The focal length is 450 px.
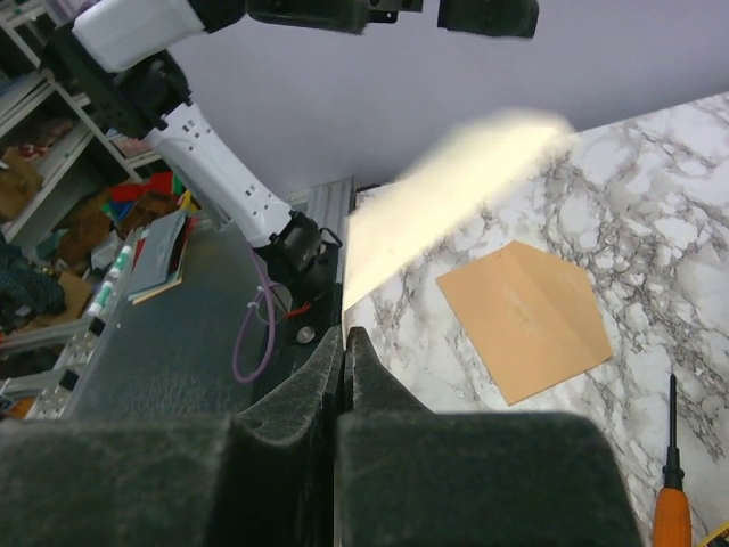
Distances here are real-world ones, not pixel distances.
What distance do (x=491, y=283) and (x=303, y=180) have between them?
0.477m

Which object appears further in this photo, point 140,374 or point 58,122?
point 58,122

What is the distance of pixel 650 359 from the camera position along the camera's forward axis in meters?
0.478

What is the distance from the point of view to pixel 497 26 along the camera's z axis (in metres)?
0.203

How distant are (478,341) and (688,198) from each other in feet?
1.142

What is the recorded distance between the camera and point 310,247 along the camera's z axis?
636mm

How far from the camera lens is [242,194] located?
0.563 m

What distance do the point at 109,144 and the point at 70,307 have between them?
1033 mm

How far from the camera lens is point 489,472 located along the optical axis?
0.102 ft

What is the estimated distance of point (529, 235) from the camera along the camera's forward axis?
2.135 feet

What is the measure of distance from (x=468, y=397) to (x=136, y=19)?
19.94 inches

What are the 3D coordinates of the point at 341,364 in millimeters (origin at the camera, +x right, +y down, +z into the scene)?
(-6, 21, 107)

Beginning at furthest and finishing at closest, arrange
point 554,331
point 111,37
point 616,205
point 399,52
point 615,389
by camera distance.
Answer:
point 399,52
point 616,205
point 554,331
point 615,389
point 111,37

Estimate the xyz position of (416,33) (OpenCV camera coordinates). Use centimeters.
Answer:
(7.7, -38.6, 70.3)

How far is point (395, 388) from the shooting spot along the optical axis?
0.092m

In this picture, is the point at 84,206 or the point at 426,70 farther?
the point at 84,206

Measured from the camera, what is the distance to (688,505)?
1.225 ft
